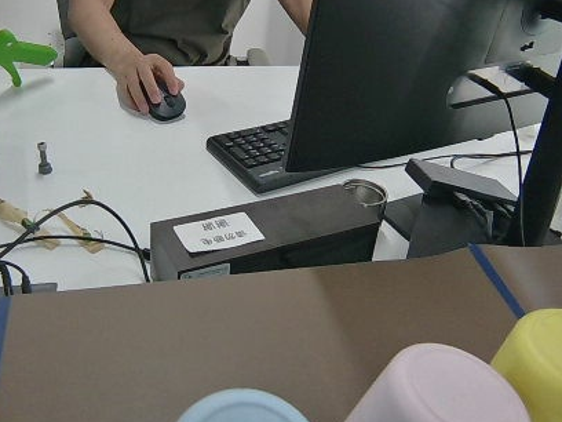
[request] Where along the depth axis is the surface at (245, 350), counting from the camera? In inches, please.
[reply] Its depth is about 18.3 inches.
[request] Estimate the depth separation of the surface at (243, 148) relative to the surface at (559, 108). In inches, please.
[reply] Roughly 9.7 inches farther from the camera.
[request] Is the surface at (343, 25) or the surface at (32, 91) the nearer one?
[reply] The closer one is the surface at (343, 25).
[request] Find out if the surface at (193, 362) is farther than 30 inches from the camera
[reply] no
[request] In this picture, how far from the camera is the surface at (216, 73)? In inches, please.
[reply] The camera is 44.3 inches from the surface at (216, 73).
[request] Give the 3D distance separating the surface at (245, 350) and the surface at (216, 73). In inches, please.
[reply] They're about 29.5 inches apart.
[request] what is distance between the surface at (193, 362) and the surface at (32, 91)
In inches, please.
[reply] Roughly 27.8 inches in a straight line.
